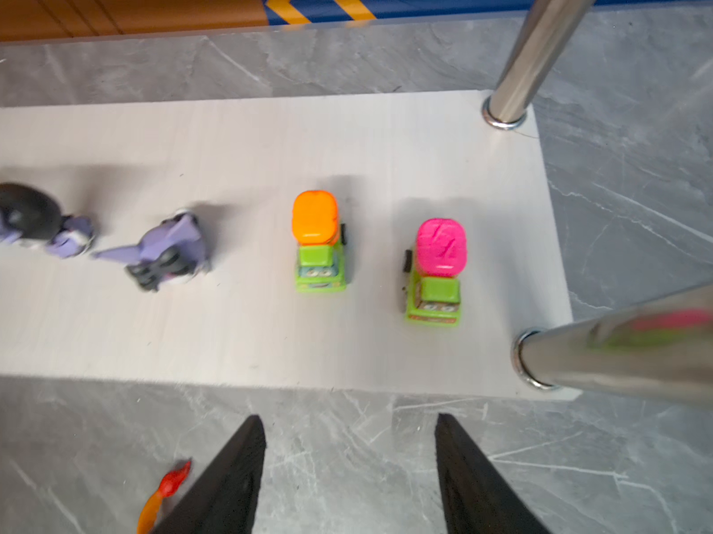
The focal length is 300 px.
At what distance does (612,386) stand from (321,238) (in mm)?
134

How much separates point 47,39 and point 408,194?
1.804ft

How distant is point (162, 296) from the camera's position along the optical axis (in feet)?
0.627

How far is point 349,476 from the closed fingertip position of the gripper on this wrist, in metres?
0.149

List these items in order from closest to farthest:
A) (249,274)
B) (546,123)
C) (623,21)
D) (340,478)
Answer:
(249,274)
(340,478)
(546,123)
(623,21)

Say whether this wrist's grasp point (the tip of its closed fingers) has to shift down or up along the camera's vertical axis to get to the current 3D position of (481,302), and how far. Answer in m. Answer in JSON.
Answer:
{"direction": "up", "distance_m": 0.029}

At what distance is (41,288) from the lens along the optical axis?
19.7 cm

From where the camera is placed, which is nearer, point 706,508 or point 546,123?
point 706,508

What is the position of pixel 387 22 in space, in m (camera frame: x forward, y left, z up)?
(0.351, -0.036, 0.271)

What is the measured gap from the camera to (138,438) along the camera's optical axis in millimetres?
229

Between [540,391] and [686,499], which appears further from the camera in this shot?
[686,499]

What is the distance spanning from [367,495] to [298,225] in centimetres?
18.1

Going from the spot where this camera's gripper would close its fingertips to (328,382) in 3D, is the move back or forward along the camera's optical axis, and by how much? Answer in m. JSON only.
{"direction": "forward", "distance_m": 0.075}

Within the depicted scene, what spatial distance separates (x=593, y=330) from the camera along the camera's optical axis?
117 mm

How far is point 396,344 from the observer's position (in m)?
0.175

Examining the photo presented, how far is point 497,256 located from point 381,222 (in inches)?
2.92

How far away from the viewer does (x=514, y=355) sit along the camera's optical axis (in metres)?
0.169

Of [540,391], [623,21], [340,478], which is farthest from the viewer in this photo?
[623,21]

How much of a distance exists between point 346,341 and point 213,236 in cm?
11.2

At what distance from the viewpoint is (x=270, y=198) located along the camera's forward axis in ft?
0.678

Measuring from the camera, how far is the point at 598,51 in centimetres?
31.0

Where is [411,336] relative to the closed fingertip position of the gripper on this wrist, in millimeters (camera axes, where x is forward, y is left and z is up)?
(80, -33, 11)

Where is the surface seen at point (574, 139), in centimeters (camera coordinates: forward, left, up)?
(28.2, -20.3, 11.1)

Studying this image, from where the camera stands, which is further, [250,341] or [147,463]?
[147,463]

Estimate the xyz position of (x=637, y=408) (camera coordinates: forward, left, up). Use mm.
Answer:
(218, -198, -93)

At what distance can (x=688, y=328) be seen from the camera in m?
0.082

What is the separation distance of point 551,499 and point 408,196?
0.211 m
